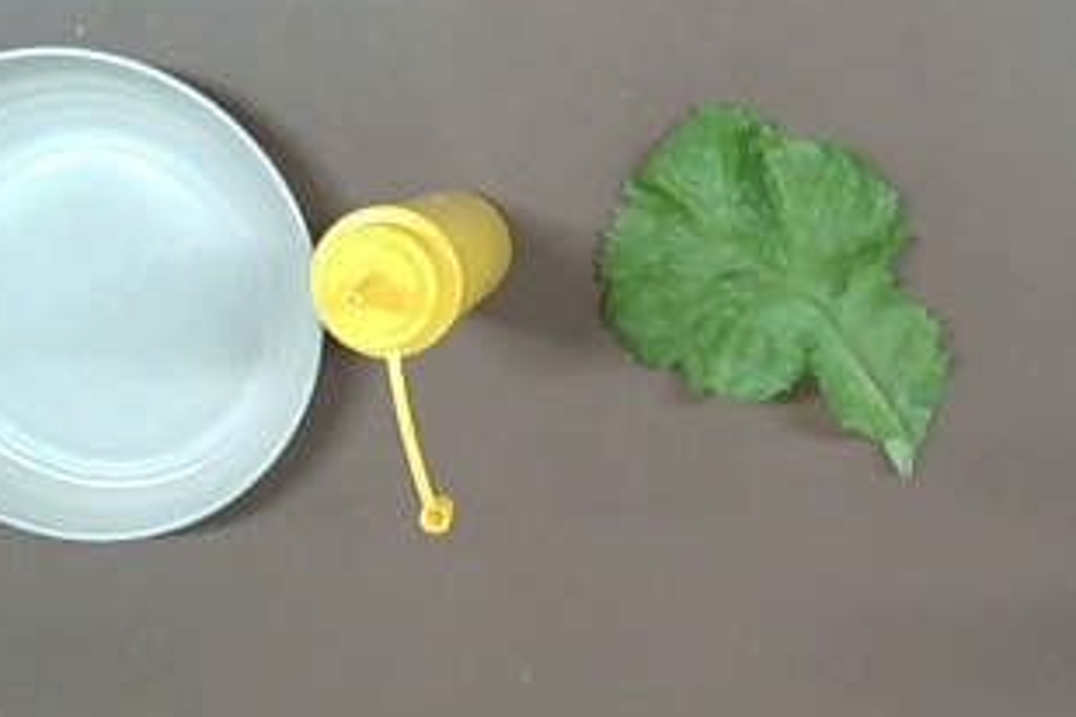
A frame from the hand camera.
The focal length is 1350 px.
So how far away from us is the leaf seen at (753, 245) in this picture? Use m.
It's about 0.546 m away.
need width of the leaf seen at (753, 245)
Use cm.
About 14.3 cm, judging by the image.
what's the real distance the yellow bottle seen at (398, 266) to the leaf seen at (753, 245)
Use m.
Close to 0.180 m.
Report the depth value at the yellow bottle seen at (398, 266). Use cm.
Close to 40.6 cm.
